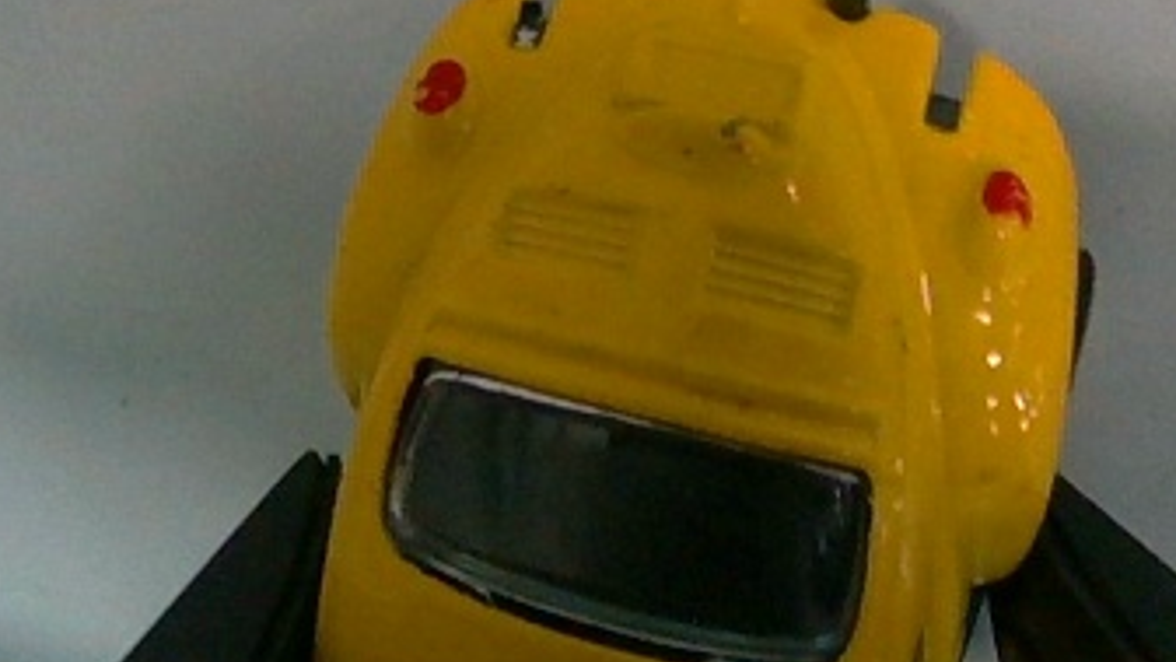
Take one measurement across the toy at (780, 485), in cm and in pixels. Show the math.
Physical span ≈ 3.9 cm
Endpoints: (352, 466), (1044, 497)
Apparent span = √((1044 − 352)² + (497 − 466)²) = 693 px
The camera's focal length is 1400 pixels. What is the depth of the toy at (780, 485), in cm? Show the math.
Depth = focal length × physical span ÷ apparent span = 1400 × 3.9 ÷ 693 = 7.9 cm
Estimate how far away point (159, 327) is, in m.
0.138
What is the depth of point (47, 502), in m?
0.163
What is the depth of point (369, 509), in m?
0.077
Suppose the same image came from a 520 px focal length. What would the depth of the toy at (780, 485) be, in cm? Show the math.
Depth = focal length × physical span ÷ apparent span = 520 × 3.9 ÷ 693 = 2.9 cm
